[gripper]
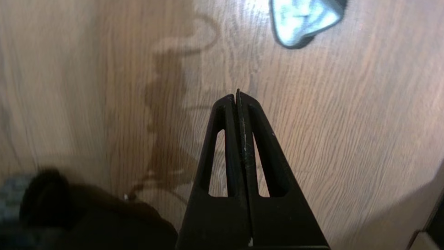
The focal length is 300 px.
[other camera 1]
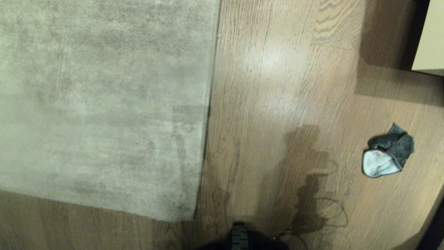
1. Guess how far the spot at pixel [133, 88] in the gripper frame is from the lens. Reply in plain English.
46.5 centimeters or so.
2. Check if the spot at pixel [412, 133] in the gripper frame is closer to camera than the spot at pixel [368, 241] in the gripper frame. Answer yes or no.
yes
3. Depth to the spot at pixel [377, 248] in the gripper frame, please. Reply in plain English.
Estimated at 62.8 centimeters.
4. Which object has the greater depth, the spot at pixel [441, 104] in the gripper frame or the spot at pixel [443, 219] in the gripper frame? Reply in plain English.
The spot at pixel [443, 219] in the gripper frame sits farther back.
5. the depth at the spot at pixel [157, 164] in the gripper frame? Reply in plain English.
I'd estimate 52.8 centimeters.
